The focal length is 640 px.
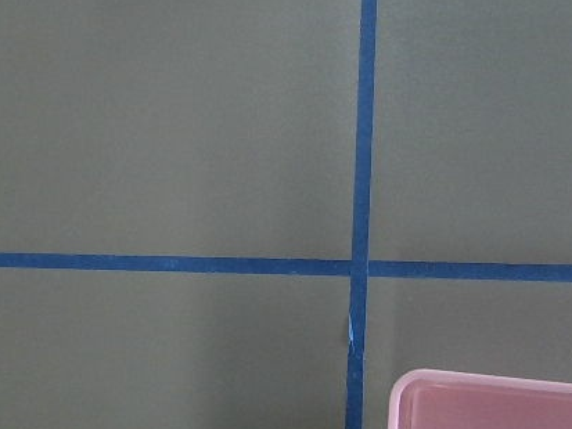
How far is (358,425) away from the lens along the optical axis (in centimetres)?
37.0

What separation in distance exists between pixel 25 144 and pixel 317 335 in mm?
240

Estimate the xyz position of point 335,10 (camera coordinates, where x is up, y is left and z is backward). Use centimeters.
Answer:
(13.2, -3.2, -42.4)

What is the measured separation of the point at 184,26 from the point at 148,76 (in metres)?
0.04

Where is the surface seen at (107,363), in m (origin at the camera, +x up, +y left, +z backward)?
(-0.095, 0.113, -0.405)

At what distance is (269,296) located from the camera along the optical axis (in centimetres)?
39.5

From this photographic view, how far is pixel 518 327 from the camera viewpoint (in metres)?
0.36

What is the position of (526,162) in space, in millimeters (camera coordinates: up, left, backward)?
(31, -144, -382)

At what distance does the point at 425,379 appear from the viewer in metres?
0.27

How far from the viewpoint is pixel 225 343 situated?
39.4cm

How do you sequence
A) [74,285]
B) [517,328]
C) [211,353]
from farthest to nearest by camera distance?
[74,285] → [211,353] → [517,328]

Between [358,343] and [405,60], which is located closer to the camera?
[358,343]

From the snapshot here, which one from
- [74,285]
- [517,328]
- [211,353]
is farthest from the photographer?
[74,285]

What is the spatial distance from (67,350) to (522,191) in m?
0.30

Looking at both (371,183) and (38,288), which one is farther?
(38,288)

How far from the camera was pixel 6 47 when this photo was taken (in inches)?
18.34

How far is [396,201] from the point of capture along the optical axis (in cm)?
39.2

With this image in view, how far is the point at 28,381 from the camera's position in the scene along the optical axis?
412mm

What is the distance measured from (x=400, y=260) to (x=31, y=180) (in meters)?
0.25

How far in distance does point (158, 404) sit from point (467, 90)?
273 millimetres

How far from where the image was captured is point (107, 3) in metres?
0.46
